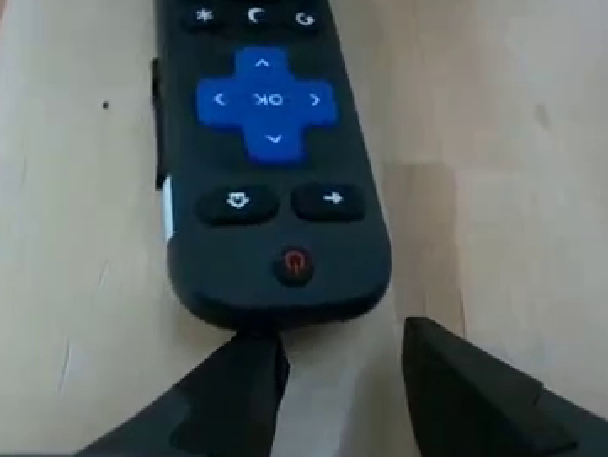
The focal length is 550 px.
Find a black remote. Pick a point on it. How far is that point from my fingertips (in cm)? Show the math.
Where the fingertips would meet: pixel (339, 341), depth ≈ 11.0 cm
Black remote: pixel (275, 225), depth ≈ 9.8 cm
Forward = object depth − fingertip depth = 9.8 − 11.0 = -1.2 cm
Right of the fingertips ≈ -1.3 cm
Down from the fingertips ≈ -2.3 cm
Total distance = √(forward² + right² + down²) = √((-1.2)² + (-1.3)² + (-2.3)²) = 2.9 cm
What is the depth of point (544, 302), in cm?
12.1
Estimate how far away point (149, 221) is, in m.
0.114
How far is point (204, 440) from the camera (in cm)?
6.1
